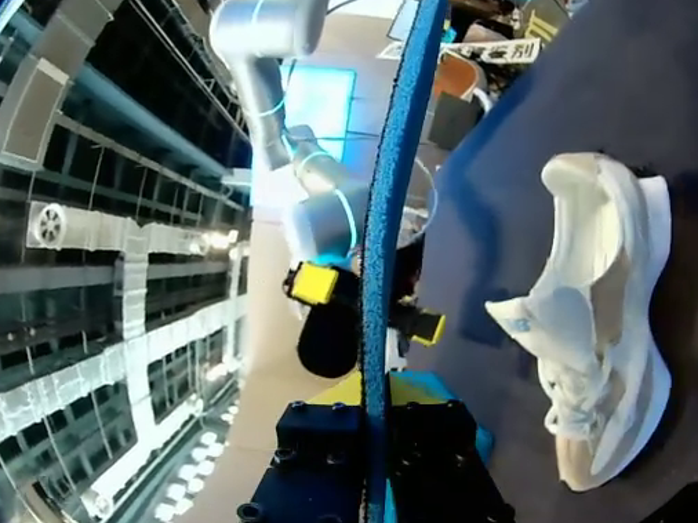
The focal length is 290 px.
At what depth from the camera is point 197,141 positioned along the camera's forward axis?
4.692m

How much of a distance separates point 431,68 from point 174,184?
19.074 feet

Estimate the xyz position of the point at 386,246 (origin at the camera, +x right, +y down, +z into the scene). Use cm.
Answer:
(1.0, -0.4, 7.4)

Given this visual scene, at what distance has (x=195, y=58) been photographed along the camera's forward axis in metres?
3.799

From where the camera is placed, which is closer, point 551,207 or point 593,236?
point 593,236

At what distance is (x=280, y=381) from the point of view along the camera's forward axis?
256.7 centimetres

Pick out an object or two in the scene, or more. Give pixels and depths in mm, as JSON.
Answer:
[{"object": "insole", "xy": [386, 200], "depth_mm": 72}, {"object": "shoe", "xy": [600, 312], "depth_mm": 124}]

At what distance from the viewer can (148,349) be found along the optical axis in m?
3.774

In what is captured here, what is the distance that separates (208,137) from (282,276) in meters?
4.310

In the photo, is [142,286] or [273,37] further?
[142,286]

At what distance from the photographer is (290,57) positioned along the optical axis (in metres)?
0.387

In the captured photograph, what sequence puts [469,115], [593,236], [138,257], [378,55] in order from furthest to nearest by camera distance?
1. [138,257]
2. [378,55]
3. [469,115]
4. [593,236]

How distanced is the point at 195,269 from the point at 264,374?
12.092 feet

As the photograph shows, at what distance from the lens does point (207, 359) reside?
585.8cm

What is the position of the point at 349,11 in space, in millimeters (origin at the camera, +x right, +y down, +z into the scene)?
(-71, -2500, 2132)

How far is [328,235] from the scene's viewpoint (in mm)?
439

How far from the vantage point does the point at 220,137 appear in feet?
17.447

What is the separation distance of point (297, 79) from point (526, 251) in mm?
1934
